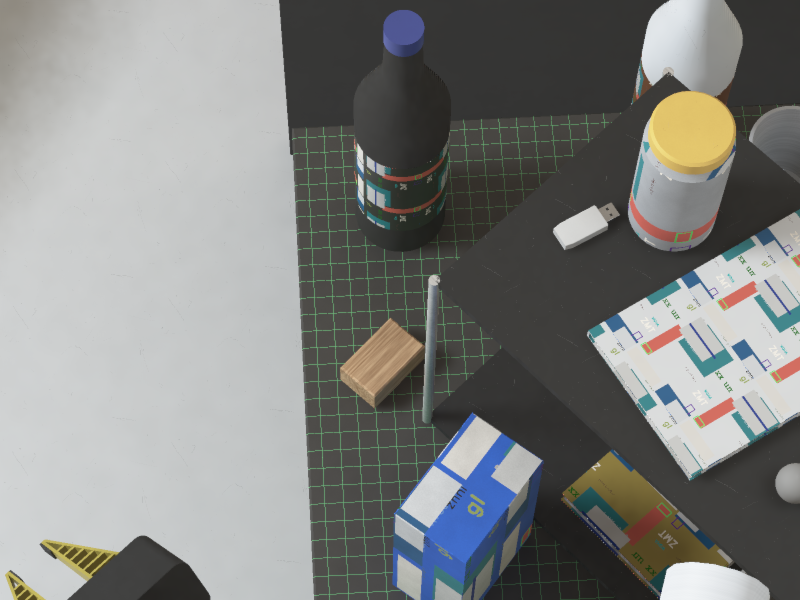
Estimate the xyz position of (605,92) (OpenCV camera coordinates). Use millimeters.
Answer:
(230, -233, 2630)

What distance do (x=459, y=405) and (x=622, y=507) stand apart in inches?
6.24

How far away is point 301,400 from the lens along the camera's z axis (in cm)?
259.4

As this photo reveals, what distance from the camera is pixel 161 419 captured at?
2.583 meters

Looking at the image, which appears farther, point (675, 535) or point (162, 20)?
point (162, 20)

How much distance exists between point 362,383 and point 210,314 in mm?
765

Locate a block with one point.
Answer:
(382, 363)

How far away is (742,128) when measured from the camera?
2026 millimetres

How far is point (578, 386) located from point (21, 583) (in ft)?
1.370

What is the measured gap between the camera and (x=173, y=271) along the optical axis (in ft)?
8.720

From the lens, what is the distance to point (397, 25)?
1.716 meters

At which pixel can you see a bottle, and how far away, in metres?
[401,142], 1.802 metres

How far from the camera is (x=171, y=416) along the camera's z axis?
8.481 ft

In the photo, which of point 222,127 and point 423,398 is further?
point 222,127

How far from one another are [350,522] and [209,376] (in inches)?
29.76

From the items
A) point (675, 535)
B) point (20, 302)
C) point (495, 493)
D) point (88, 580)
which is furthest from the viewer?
point (20, 302)

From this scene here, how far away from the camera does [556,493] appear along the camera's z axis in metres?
1.879

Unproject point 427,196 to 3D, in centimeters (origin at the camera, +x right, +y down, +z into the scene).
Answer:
(2.2, -8.4, 189.4)

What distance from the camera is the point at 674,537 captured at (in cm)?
184.9
